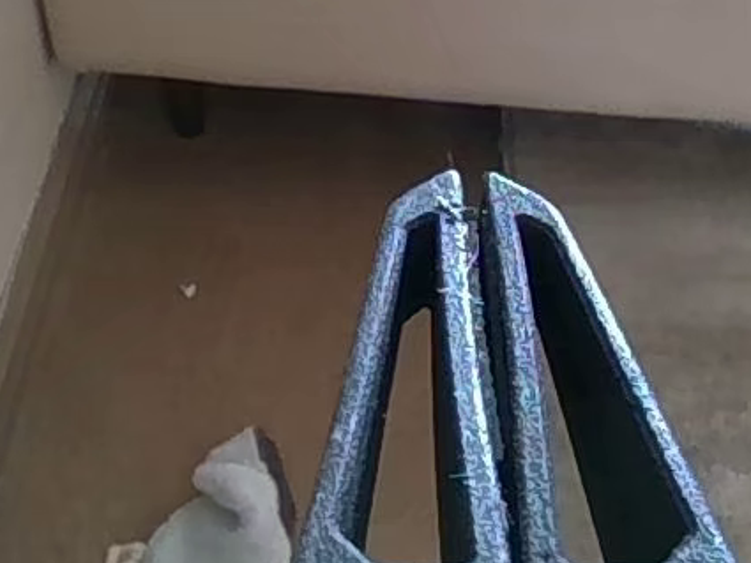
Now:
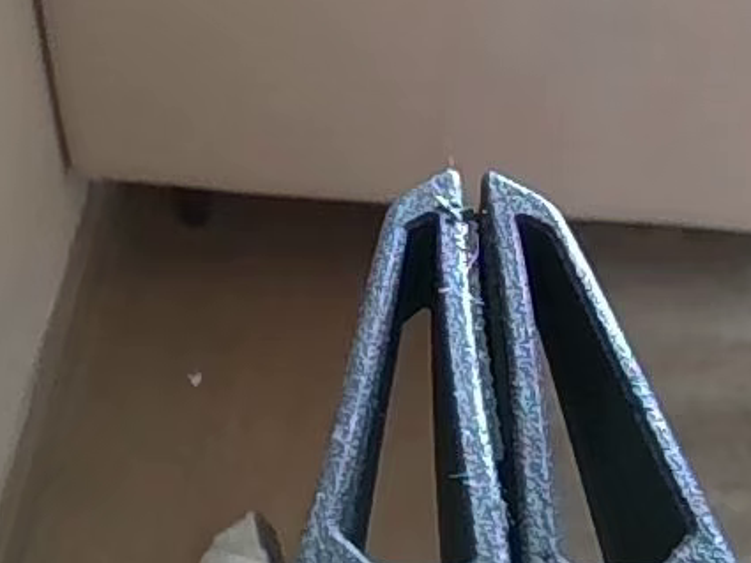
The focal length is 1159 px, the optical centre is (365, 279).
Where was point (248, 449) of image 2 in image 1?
[246, 363]
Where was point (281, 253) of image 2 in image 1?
[283, 164]
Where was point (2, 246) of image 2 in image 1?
out of view
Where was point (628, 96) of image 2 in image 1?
out of view
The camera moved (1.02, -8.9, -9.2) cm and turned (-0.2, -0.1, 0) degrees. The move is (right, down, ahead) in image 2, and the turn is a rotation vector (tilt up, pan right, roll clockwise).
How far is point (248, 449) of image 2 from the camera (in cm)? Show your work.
Match in image 1: (246, 363)
Lens distortion: small
Without the rotation = (246, 363) rotated by (0.2, 0.1, 0) degrees = (248, 359)
Shift in y = 359 - 449 = -90 px
Pixels from centre = 359 - 279 = 80 px
Depth = (focal length * move down - pixels from centre * move ahead) / shift = (1159 * (-8.9) - 80 * (-9.2)) / (-90) = (-10315.1 - (-736)) / (-90) = -9579.1 / (-90) = 106.4 cm
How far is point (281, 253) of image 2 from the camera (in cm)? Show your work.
Match in image 1: (283, 164)
Lens distortion: small
Without the rotation = (283, 164) rotated by (0.2, 0.1, 0) degrees = (285, 160)
Shift in y = 160 - 253 = -93 px
Pixels from centre = 160 - 279 = -119 px
Depth = (focal length * move down - pixels from centre * move ahead) / shift = (1159 * (-8.9) - (-119) * (-9.2)) / (-93) = (-10315.1 - 1094.8) / (-93) = -11409.9 / (-93) = 122.7 cm
